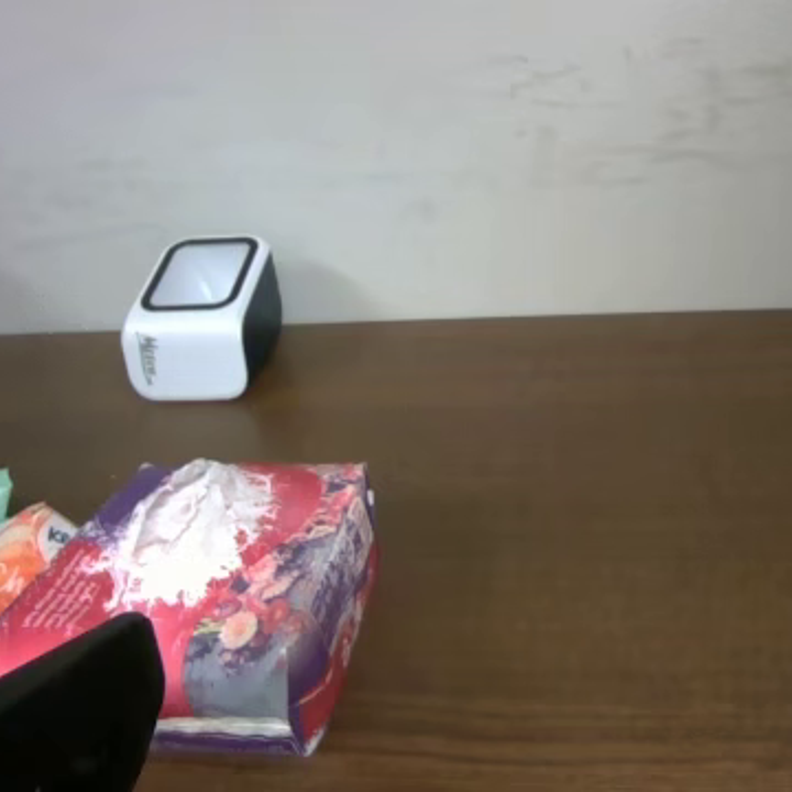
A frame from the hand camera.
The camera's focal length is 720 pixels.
> Turn this photo upside down. Is the orange pack then to the left or right of the gripper?
right
> If the orange pack were removed, would the number of items to the left of the gripper, from the camera's view, go down?
yes
